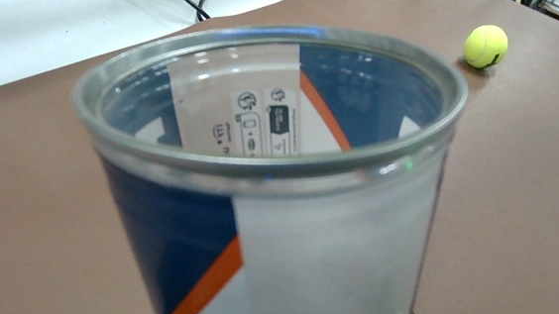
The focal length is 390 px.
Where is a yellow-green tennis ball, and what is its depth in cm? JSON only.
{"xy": [488, 43], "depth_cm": 61.2}
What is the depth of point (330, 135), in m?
0.155
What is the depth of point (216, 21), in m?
0.591
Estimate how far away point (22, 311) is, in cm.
26.0
